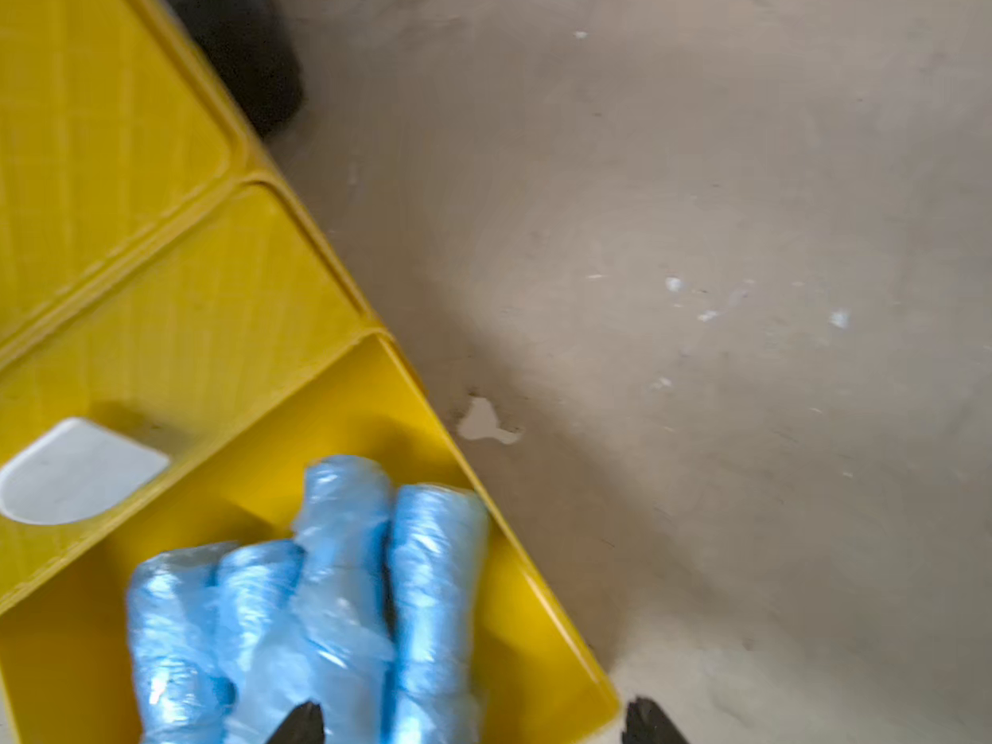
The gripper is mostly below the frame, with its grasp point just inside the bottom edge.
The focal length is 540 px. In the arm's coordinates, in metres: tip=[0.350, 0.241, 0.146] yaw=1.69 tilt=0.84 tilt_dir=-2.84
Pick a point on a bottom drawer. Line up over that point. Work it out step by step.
Bottom drawer: pixel (540, 721)
Spot straight below the gripper: (537, 681)
Error right in the image ≈ 0.000 m
Error up in the image ≈ -0.013 m
Image right, in the arm's axes = (cos(yaw), sin(yaw)) = (cos(1.69), sin(1.69)) = (-0.119, 0.993)
Image up, in the arm's axes = (-sin(yaw), cos(yaw)) = (-0.993, -0.119)
Move = error right · image right + error up · image up = 0.000 · (-0.119, 0.993) + (-0.013) · (-0.993, -0.119) = (0.013, 0.002) m
Target = tip + move = (0.350, 0.241) + (0.013, 0.002) = (0.363, 0.243) m
Length of the move = √(0.013² + 0.002²) = 0.013 m
Lined up already (within 0.02 m)? 0.013 < 0.02, so yes
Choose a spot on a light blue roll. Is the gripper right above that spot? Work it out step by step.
Light blue roll: pixel (259, 569)
Spot straight below the gripper: (537, 681)
Error right in the image ≈ -0.106 m
Error up in the image ≈ 0.039 m
Image right, in the arm's axes = (cos(yaw), sin(yaw)) = (cos(1.69), sin(1.69)) = (-0.119, 0.993)
Image up, in the arm's axes = (-sin(yaw), cos(yaw)) = (-0.993, -0.119)
Move = error right · image right + error up · image up = -0.106 · (-0.119, 0.993) + 0.039 · (-0.993, -0.119) = (-0.026, -0.110) m
Target = tip + move = (0.350, 0.241) + (-0.026, -0.110) = (0.324, 0.131) m
Length of the move = √((-0.026)² + (-0.110)²) = 0.113 m
Lined up (within 0.02 m)? 0.113 ≥ 0.02, so no
